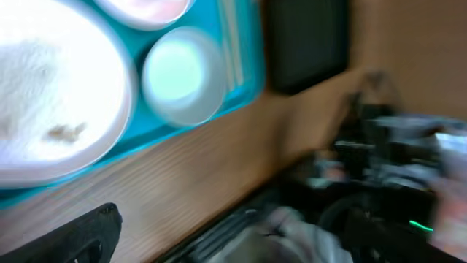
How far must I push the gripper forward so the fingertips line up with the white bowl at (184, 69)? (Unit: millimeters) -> 257 millimetres
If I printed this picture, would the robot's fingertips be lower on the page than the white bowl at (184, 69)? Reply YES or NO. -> YES
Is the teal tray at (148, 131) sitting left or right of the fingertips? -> Left
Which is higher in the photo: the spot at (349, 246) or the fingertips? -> The fingertips
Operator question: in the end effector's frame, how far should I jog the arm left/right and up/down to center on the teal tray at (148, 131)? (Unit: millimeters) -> Left: 114 millimetres / down: 65 millimetres
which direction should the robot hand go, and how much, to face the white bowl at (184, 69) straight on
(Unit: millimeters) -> Left: 68 millimetres / up: 7 millimetres
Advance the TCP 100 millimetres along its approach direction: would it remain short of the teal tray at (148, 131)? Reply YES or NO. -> YES
